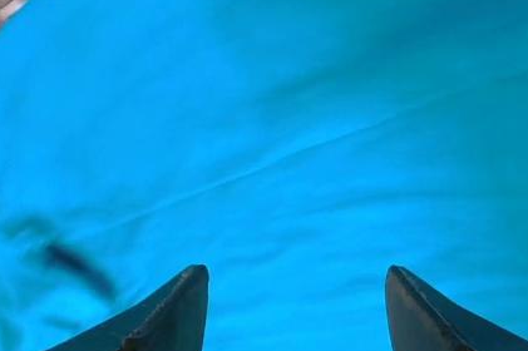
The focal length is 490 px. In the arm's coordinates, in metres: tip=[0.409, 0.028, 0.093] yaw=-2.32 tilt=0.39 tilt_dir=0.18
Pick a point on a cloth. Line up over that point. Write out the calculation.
Cloth: at (339, 95)
Where the gripper would land: (353, 156)
Error right in the image ≈ -0.007 m
Error up in the image ≈ 0.025 m
Image right, in the arm's axes = (cos(yaw), sin(yaw)) = (cos(-2.32), sin(-2.32)) = (-0.681, -0.732)
Image up, in the arm's axes = (-sin(yaw), cos(yaw)) = (0.732, -0.681)
Move = error right * image right + error up * image up = -0.007 * (-0.681, -0.732) + 0.025 * (0.732, -0.681) = (0.023, -0.012) m
Goal = tip + move = (0.409, 0.028) + (0.023, -0.012) = (0.432, 0.016) m
Length of the move = sqrt(0.023^2 + (-0.012)^2) = 0.026 m
Lined up already (within 0.02 m)? 0.026 >= 0.02, so no
